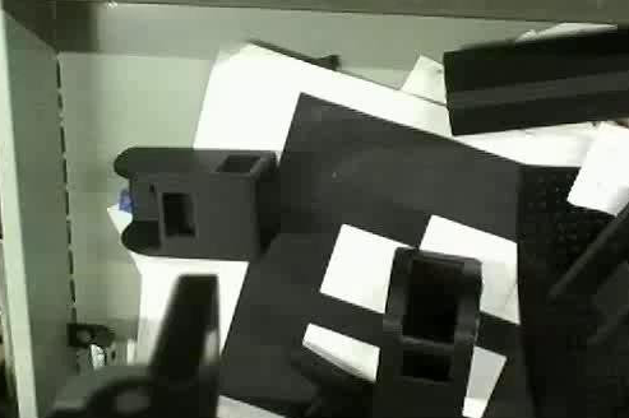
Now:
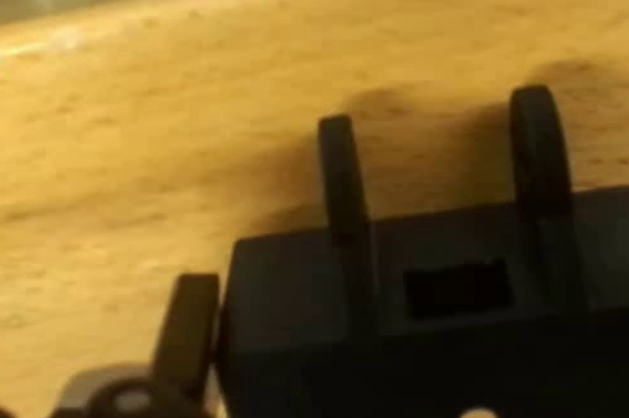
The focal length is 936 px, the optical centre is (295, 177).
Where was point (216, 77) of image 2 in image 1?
out of view
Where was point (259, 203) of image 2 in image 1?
out of view
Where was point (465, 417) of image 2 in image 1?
out of view
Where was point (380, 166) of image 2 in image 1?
out of view
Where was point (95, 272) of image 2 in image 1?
out of view
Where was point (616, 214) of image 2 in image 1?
out of view
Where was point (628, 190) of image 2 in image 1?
out of view
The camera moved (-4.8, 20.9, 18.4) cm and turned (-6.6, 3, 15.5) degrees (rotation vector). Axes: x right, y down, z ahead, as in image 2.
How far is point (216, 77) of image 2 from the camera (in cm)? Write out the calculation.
Match in image 1: out of view, so can't triangulate
Depth by eye ≈ 15.6 cm
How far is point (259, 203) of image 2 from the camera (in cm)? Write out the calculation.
Match in image 1: out of view, so can't triangulate
Depth by eye ≈ 16.7 cm
